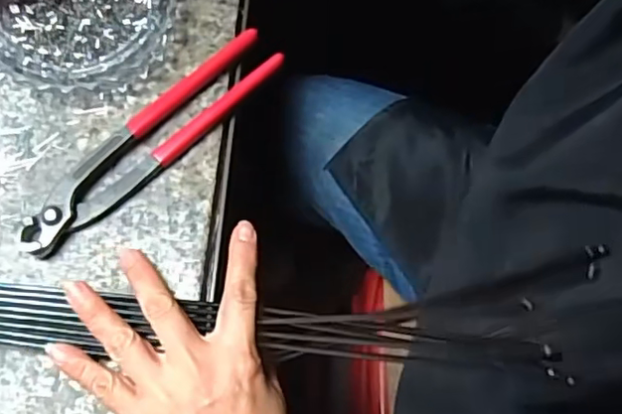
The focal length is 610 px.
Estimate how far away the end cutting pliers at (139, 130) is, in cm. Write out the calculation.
Edges: (27, 254), (277, 53)
Real size across the line of sight ≈ 20.1 cm
Apparent size = √((277 − 27)² + (254 − 53)²) = 321 px
Depth = focal length × real size ÷ apparent size = 610 × 20.1 ÷ 321 = 38.2 cm
